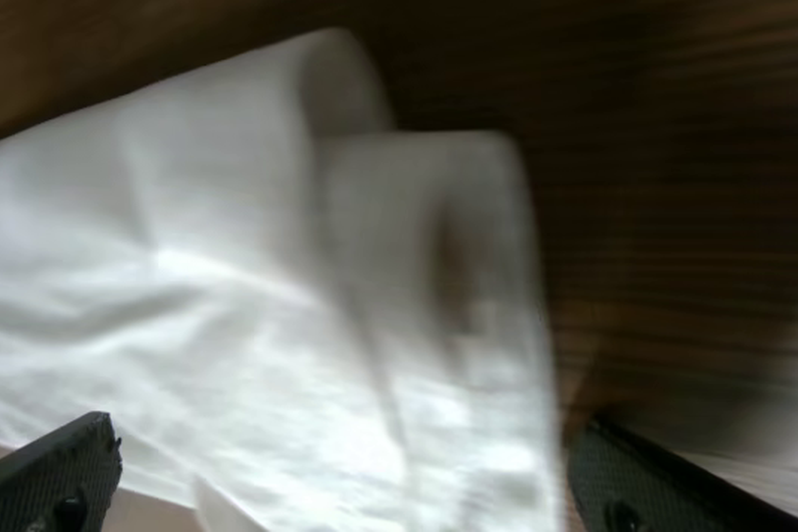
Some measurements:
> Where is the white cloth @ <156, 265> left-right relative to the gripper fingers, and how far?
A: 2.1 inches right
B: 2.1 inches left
B
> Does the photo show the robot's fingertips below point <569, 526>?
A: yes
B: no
B
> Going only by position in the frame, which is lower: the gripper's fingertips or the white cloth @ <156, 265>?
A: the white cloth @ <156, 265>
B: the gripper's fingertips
B
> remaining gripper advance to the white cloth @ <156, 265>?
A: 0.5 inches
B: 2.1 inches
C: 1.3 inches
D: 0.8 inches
B
